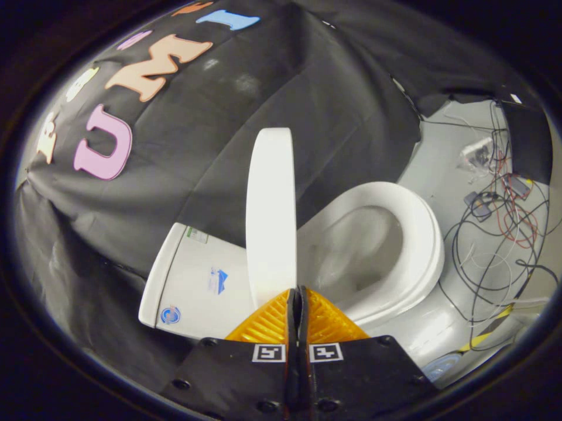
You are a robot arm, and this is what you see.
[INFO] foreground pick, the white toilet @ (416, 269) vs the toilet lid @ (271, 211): toilet lid
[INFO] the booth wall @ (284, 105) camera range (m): 0.59
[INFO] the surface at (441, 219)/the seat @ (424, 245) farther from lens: surface at (441, 219)
